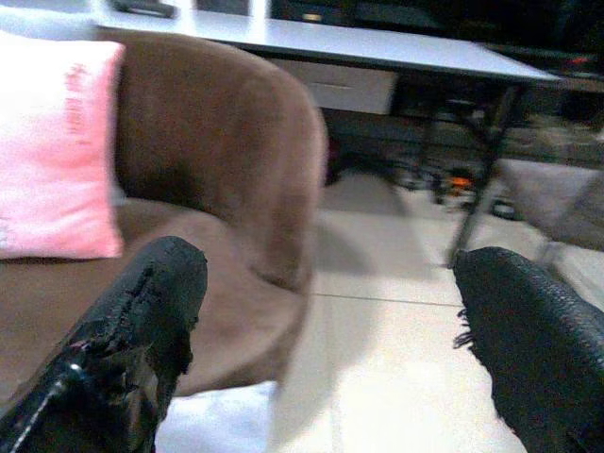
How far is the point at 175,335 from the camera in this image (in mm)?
79

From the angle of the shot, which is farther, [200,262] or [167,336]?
[200,262]

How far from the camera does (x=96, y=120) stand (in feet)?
2.114

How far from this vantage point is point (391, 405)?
3.126ft

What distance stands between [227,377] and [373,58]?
828mm

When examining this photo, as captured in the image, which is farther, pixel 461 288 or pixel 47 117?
pixel 47 117

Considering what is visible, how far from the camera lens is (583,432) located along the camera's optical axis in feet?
0.197

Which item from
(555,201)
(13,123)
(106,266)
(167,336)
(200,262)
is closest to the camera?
(167,336)

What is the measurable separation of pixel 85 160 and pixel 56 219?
0.358 feet

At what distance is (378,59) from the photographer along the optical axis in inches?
38.97

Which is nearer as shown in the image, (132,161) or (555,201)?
(132,161)

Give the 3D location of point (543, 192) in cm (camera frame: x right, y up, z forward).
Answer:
(67.3, 8.8, 106.8)

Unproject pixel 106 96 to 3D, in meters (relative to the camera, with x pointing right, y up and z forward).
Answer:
(-0.337, 0.217, 0.653)

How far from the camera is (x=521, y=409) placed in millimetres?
75

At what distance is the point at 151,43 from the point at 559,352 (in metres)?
1.001

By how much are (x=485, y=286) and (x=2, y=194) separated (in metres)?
0.739

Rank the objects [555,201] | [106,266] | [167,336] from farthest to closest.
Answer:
[555,201] → [106,266] → [167,336]

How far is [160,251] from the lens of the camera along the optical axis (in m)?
0.082

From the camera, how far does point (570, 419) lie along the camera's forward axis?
6.3 cm

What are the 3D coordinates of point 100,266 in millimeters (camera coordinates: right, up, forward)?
(-364, -78, 686)

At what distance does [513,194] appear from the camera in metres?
1.146

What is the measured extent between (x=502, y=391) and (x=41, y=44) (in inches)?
30.50
